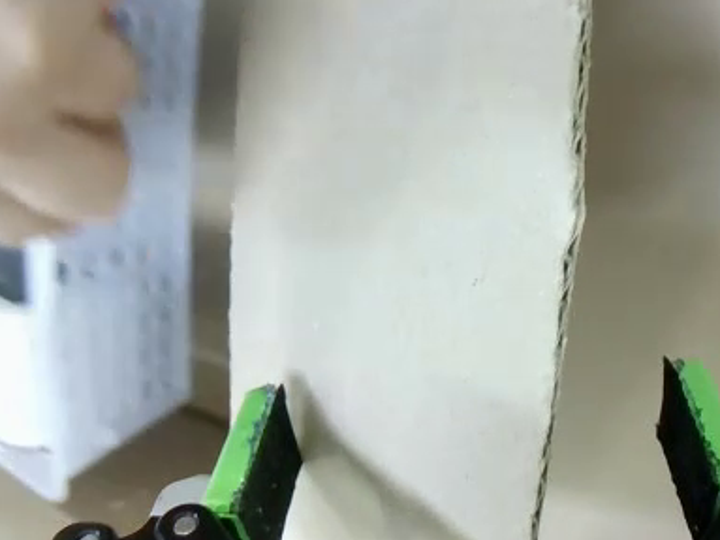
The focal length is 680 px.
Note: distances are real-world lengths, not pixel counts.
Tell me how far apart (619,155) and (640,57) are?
0.04 metres

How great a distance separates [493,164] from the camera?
0.12m

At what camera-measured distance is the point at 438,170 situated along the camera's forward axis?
5.07 inches

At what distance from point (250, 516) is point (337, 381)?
0.155 feet

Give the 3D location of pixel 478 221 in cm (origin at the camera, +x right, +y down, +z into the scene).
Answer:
(2.1, -0.9, 12.3)

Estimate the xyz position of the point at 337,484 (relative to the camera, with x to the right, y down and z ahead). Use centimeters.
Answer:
(-0.6, 5.3, 16.5)

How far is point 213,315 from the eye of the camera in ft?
1.10

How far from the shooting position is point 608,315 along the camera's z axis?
0.24 meters

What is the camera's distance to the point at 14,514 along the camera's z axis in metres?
0.52

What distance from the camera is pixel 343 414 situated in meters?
0.16

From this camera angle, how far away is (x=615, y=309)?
0.781ft

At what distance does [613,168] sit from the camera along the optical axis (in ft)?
0.76

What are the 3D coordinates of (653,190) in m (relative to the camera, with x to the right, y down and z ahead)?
(0.103, -0.027, 0.225)

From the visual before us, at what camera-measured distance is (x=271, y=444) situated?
14.3 cm
